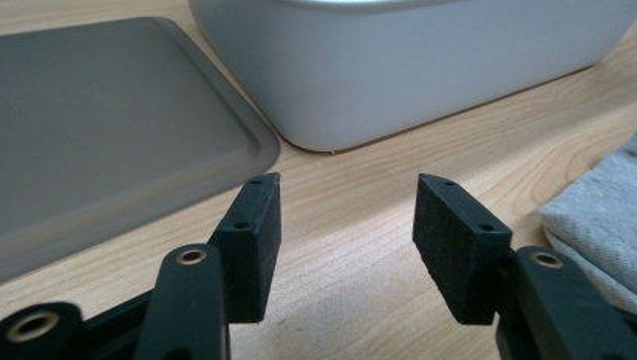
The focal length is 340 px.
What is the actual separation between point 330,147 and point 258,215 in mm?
104

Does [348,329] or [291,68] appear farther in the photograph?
[291,68]

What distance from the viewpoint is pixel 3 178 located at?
15.8 centimetres

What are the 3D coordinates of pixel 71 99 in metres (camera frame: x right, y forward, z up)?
(-0.154, 0.207, 0.050)

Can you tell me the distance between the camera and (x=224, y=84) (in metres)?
0.228

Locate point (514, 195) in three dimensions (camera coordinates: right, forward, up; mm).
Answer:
(98, 167, -8)

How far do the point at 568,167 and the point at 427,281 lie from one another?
11.8 cm

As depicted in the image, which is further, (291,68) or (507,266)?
(291,68)

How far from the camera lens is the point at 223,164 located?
17.3 cm

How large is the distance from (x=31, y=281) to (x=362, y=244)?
128 mm

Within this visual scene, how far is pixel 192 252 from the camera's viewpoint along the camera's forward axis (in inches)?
2.71

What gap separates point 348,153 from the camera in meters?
0.184

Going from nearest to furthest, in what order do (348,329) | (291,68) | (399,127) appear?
(348,329) → (291,68) → (399,127)

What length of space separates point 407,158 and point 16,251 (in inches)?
7.14

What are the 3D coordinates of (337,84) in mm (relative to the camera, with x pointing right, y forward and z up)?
(8, 149, 42)

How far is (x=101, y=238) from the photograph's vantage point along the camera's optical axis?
0.138 metres

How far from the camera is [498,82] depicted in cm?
21.1

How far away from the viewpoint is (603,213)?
0.146 metres

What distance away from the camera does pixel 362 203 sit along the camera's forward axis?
0.522 feet

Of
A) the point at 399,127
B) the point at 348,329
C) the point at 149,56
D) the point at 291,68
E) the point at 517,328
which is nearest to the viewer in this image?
the point at 517,328

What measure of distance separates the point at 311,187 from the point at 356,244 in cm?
3.8

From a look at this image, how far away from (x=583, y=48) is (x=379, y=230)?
0.219 metres

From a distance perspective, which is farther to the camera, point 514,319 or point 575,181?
point 575,181
